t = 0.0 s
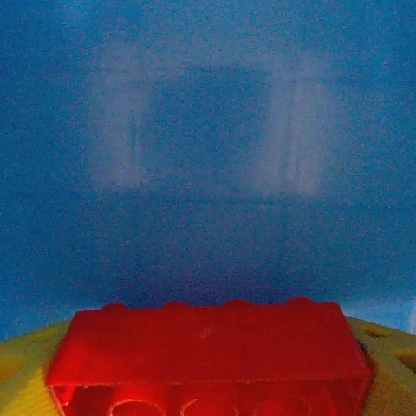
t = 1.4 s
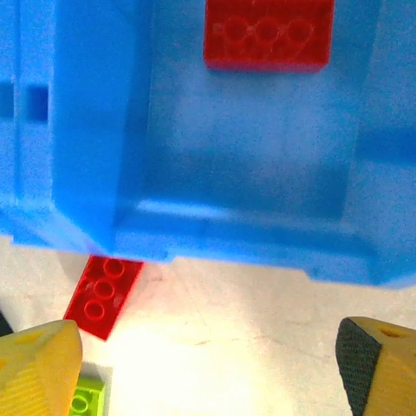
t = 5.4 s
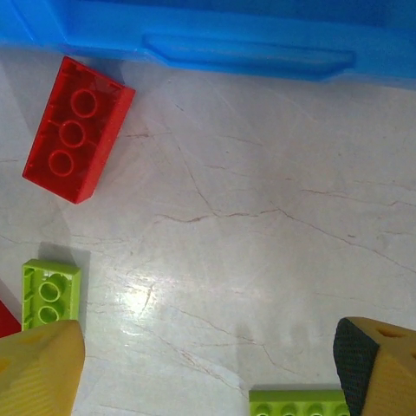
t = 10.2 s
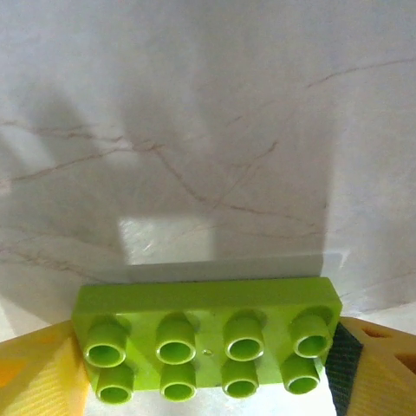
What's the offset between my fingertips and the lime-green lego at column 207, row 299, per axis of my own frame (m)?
left: 0.001 m, up: 0.017 m, back: 0.005 m
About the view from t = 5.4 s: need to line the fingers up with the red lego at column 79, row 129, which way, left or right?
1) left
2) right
1
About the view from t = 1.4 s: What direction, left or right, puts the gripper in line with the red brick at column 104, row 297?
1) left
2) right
1
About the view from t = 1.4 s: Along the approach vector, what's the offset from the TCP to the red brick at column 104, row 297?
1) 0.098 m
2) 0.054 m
1
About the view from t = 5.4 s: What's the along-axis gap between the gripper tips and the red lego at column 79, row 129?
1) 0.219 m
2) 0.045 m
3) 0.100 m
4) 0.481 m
3
